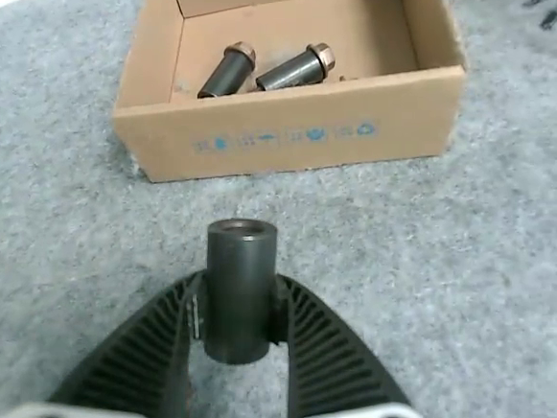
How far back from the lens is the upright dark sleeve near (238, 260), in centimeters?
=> Approx. 11 centimeters.
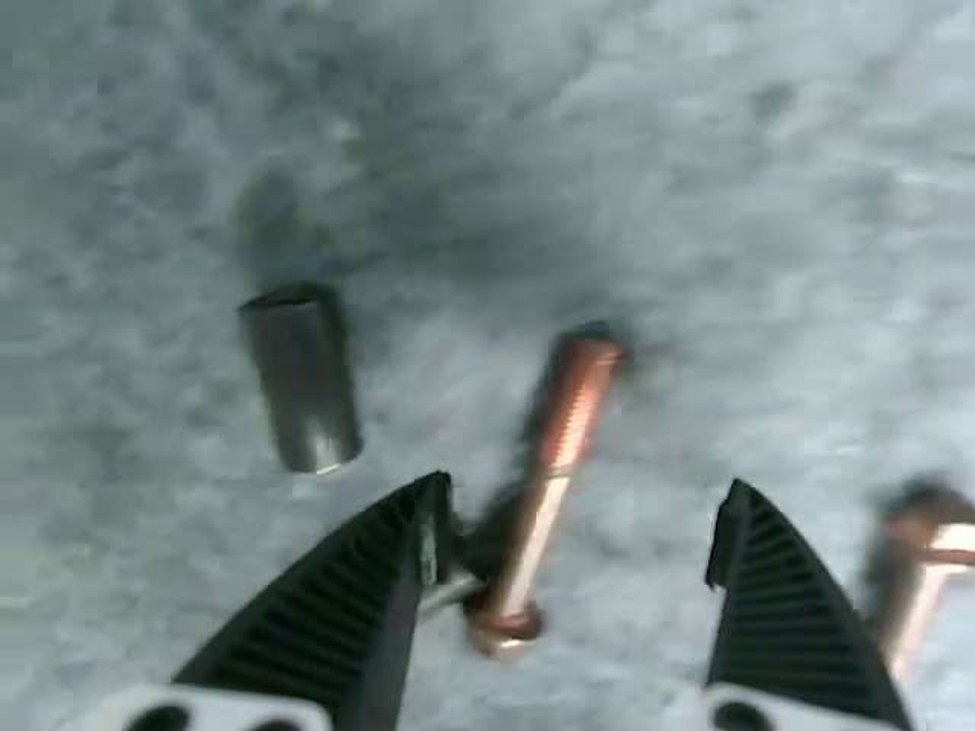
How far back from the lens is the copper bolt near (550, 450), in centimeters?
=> Approx. 14 centimeters.
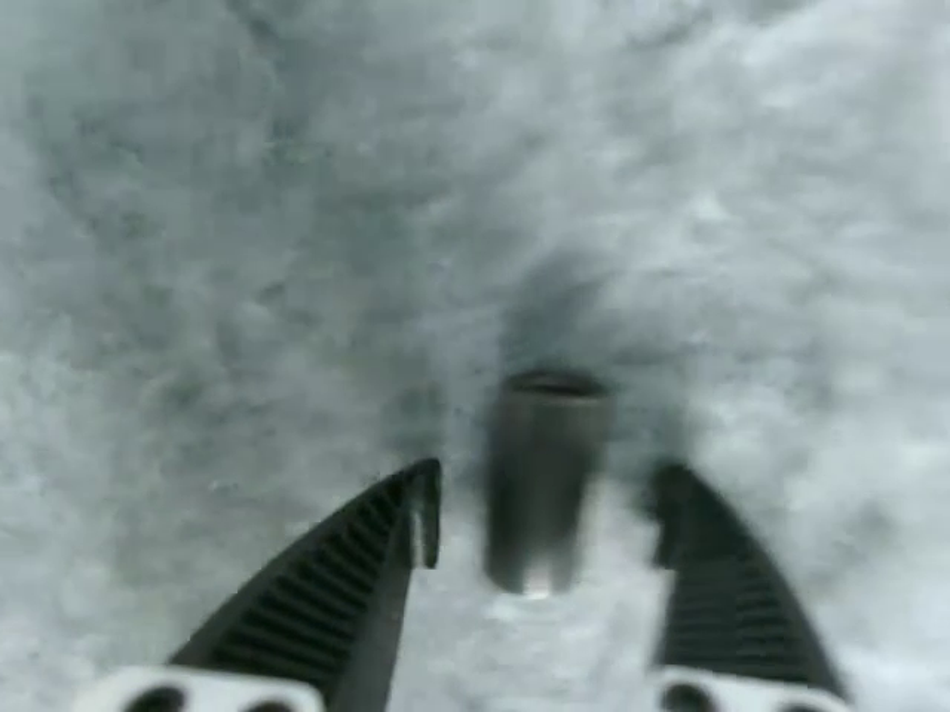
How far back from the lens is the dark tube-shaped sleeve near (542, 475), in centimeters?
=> Approx. 11 centimeters.
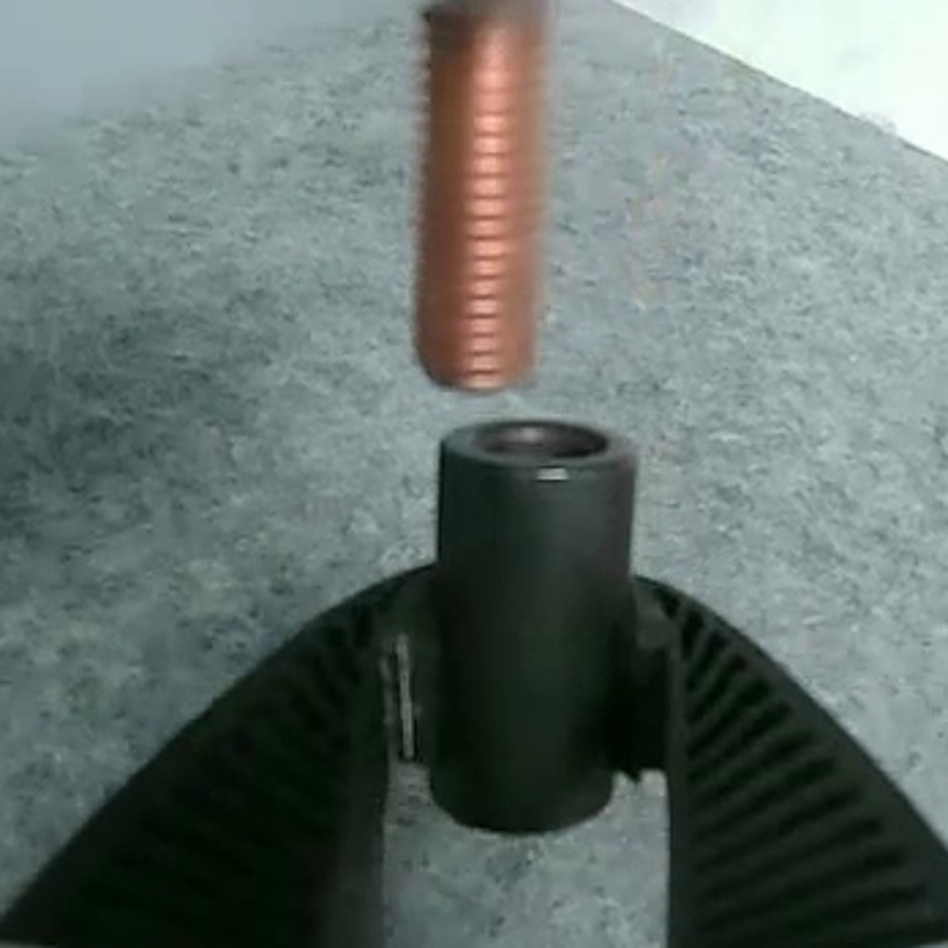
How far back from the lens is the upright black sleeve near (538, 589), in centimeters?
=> Approx. 12 centimeters.
